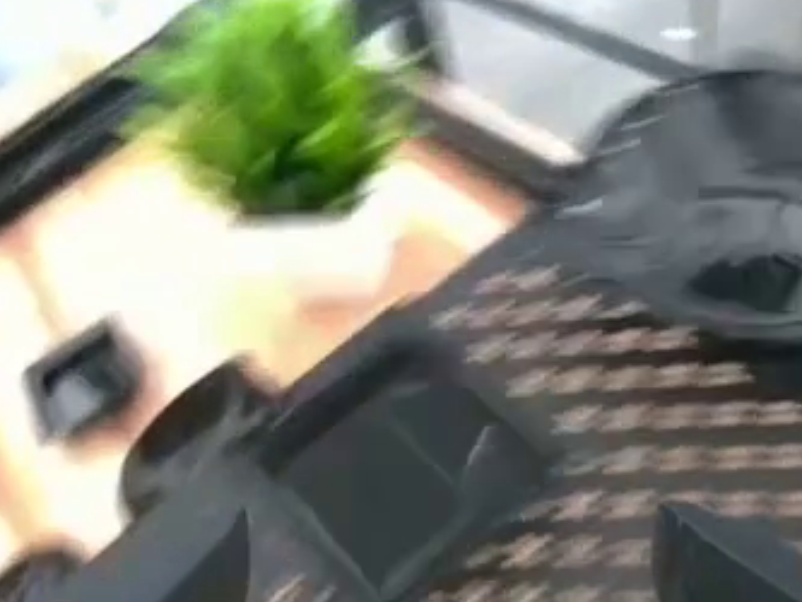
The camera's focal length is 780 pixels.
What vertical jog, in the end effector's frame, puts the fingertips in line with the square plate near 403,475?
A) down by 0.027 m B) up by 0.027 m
A)
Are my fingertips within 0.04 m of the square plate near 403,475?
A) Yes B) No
B)
